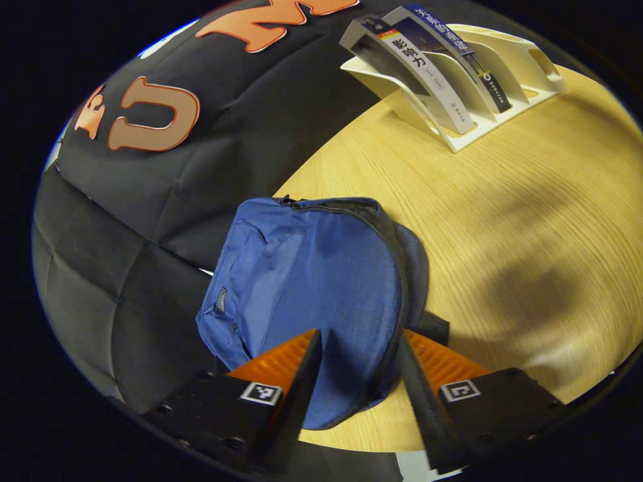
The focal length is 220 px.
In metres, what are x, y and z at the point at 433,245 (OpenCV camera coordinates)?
(0.116, 0.005, 0.201)

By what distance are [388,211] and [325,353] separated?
0.709ft

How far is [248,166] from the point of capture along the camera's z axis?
0.630 metres

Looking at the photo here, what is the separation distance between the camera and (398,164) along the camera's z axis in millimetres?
311

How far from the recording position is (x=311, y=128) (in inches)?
22.00

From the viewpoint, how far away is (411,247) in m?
0.183

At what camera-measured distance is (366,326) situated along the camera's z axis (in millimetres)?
136

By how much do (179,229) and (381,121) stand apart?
0.773 metres

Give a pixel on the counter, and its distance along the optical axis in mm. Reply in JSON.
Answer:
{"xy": [526, 221], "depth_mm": 129}

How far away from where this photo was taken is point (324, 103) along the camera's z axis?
488 millimetres

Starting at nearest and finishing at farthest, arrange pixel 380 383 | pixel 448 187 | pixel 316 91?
1. pixel 380 383
2. pixel 448 187
3. pixel 316 91

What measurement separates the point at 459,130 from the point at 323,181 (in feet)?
1.081

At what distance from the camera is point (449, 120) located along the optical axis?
0.690ft

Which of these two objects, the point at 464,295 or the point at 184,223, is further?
the point at 184,223

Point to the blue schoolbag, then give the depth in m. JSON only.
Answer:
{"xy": [318, 281], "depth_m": 0.189}

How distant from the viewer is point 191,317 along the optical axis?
0.609 m

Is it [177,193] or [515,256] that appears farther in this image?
[177,193]

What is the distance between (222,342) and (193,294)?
20.69 inches

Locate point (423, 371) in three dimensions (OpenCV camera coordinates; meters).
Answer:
(0.047, 0.074, 0.078)
